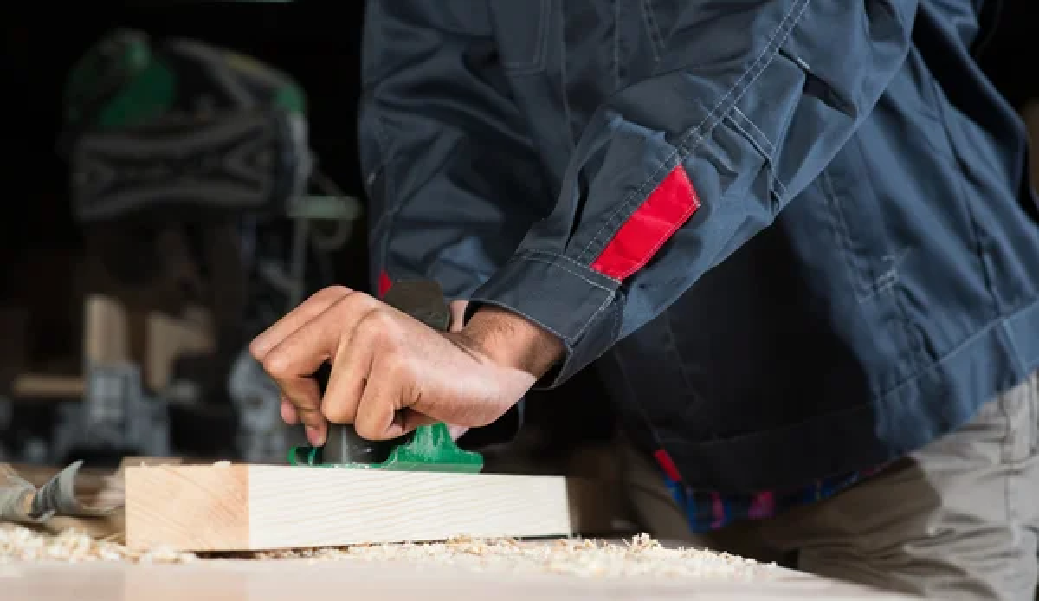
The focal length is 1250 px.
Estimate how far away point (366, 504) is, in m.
0.789
